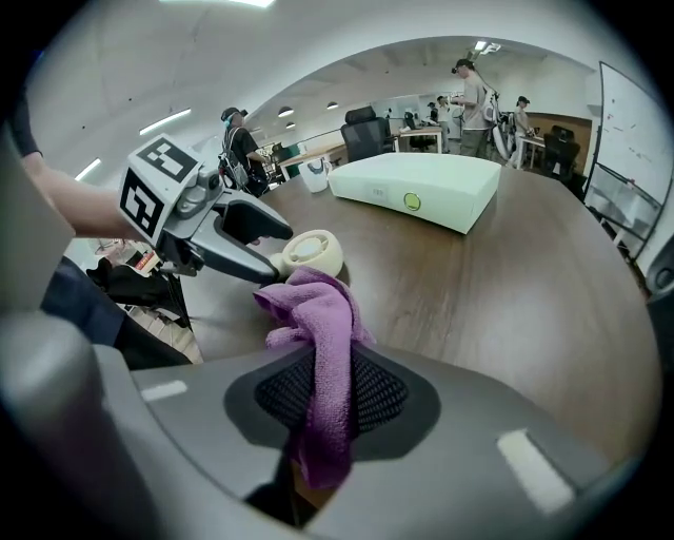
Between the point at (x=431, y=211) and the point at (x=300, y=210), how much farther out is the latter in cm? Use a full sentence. Subtracting the depth of the point at (x=431, y=211) from that of the point at (x=300, y=210) gives 20.0 cm.
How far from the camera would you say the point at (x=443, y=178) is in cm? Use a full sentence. The point at (x=443, y=178) lies at roughly 18.5 cm from the camera.
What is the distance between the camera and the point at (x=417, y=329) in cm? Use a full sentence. The range from the camera to the point at (x=417, y=329) is 12.4 cm.
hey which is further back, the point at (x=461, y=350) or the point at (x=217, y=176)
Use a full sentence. Depth comparison of the point at (x=461, y=350) and the point at (x=217, y=176): the farther is the point at (x=217, y=176).
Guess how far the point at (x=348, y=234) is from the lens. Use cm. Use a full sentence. From where the picture was taken, the point at (x=348, y=234) is about 25.9 cm away.
